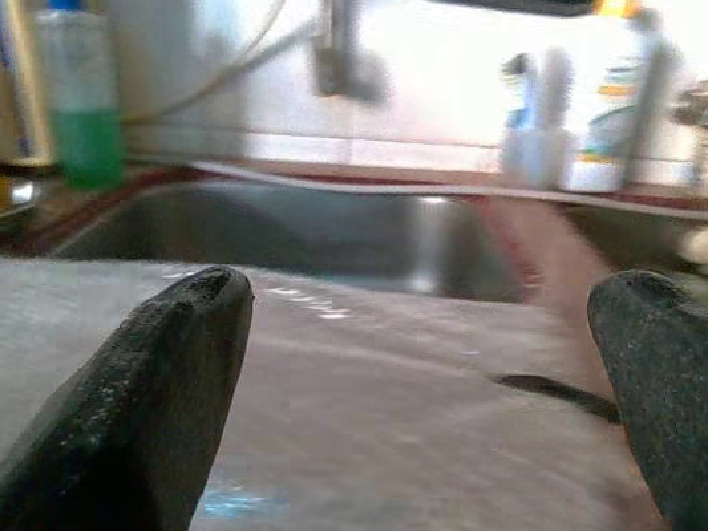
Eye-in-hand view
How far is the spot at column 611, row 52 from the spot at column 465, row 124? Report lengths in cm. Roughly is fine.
About 19 cm.
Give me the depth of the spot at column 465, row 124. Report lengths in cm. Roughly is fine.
About 70 cm.
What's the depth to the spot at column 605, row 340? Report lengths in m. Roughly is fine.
About 0.10 m.
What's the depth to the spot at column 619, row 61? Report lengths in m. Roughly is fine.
About 0.59 m.
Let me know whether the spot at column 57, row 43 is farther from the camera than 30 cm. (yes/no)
Yes.
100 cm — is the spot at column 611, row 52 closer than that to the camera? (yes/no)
Yes.
